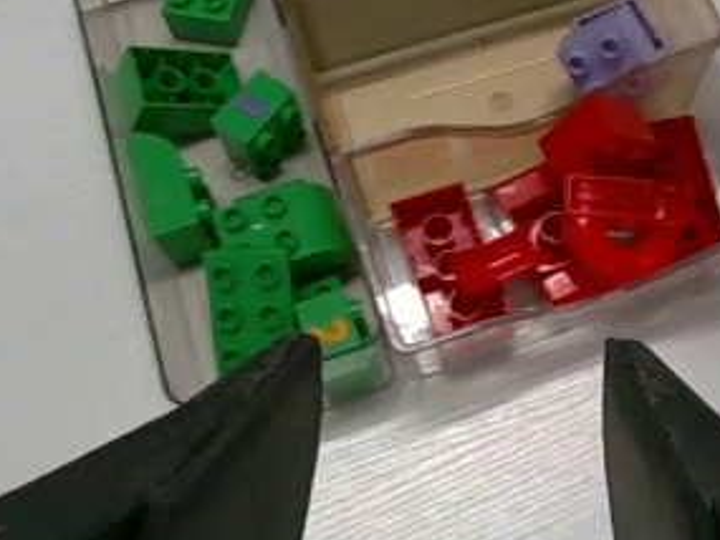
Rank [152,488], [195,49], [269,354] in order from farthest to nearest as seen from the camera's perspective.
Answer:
1. [195,49]
2. [269,354]
3. [152,488]

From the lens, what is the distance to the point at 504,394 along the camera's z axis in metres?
0.392

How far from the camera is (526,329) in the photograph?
36.8 cm

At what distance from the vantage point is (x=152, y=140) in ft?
1.368

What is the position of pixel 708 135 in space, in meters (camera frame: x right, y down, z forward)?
(0.144, -0.056, 0.394)

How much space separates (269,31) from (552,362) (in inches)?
8.07

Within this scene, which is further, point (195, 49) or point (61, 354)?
point (195, 49)

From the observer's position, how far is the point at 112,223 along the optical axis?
0.442 meters

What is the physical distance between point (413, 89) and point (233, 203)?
10.0 cm

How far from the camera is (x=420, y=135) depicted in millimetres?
360

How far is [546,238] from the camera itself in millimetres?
376

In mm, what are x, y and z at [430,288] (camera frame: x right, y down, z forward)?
(28, 7, 389)

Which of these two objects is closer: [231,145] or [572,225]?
[572,225]

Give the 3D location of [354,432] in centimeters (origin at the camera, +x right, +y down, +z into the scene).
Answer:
(-0.1, 6.4, 39.4)

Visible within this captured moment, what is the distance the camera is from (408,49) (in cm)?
45.5

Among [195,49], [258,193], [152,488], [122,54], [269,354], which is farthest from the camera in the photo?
[195,49]

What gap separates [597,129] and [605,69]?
39 mm

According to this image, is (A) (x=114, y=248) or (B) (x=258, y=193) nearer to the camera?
(B) (x=258, y=193)

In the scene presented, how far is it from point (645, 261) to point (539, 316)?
0.054 m

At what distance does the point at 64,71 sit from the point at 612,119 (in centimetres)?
25.5

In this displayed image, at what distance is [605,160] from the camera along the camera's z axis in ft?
1.228

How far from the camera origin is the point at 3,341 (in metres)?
0.427

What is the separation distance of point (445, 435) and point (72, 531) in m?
0.318
